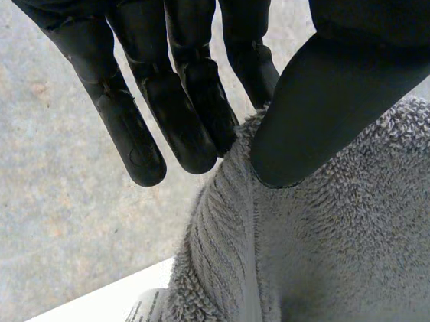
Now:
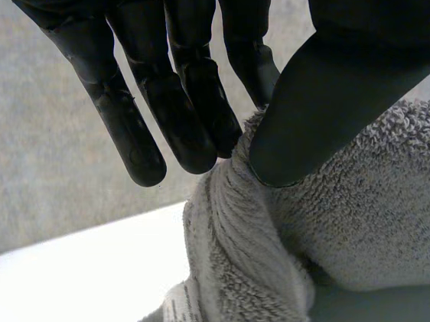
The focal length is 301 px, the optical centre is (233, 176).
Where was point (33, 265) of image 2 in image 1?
out of view
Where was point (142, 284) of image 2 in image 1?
out of view
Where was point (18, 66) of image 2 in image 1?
out of view
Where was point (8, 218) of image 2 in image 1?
out of view
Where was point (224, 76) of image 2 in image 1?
hidden
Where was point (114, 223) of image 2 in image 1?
[86, 297]
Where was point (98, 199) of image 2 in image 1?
[66, 272]
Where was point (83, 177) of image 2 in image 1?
[48, 251]
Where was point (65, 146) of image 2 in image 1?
[25, 220]
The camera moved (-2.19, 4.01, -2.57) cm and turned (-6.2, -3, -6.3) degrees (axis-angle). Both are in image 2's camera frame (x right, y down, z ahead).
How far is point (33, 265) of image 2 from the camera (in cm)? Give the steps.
Same point in image 1: out of view, so can't triangulate
Depth by eye ≈ 52.8 cm
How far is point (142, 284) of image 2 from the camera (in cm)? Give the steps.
Same point in image 1: out of view, so can't triangulate
Depth by eye ≈ 42.9 cm
